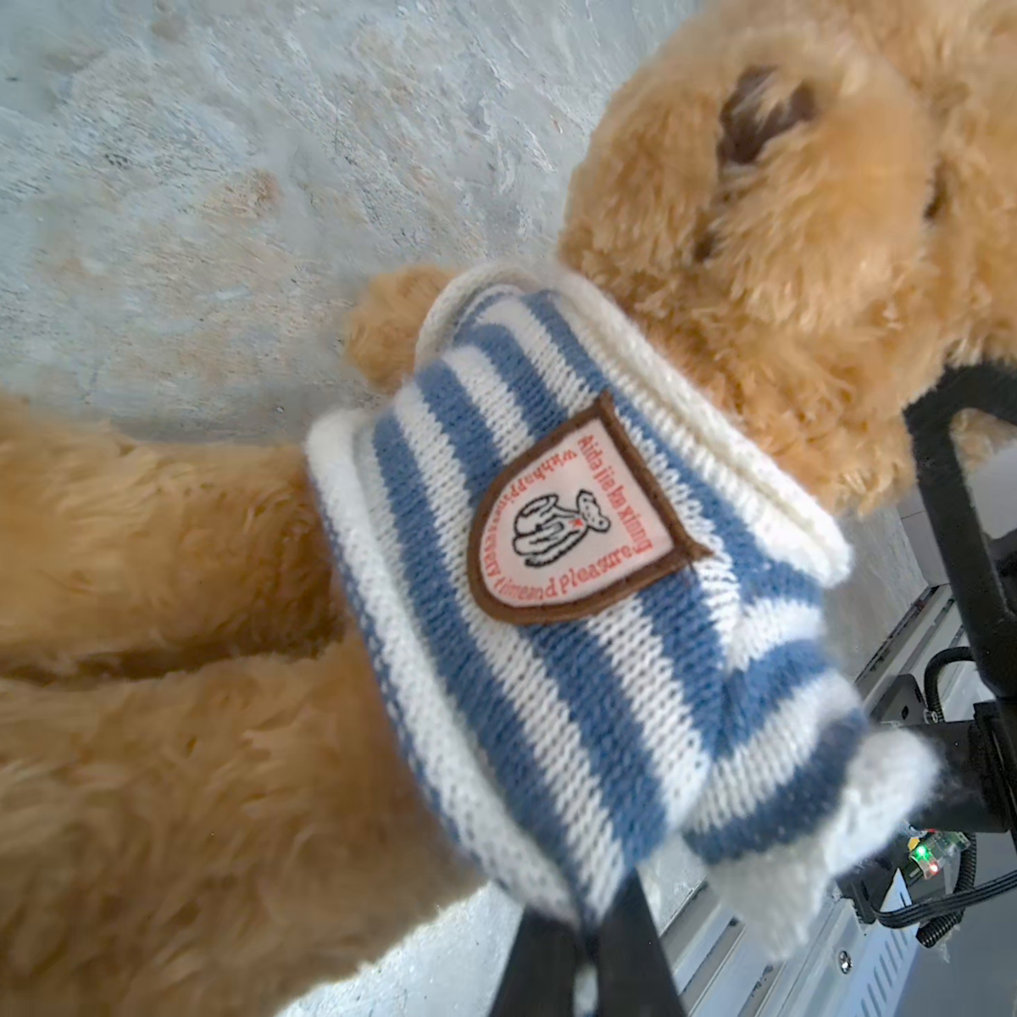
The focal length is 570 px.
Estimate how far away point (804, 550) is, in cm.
9.7
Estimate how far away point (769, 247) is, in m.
0.11
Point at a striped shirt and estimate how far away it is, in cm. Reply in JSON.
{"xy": [625, 725], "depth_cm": 8.0}
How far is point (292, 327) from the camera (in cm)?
21.1
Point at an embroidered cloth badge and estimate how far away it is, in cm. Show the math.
Pixel: (575, 531)
Edge pixels: (471, 587), (652, 475)
Size in pixels = sqrt((652 - 471)^2 + (587 - 475)^2) = 213 px
True size: about 3.4 cm
Distance = focal length * true size / size in pixels = 570 * 3.4 / 213 = 9.1 cm
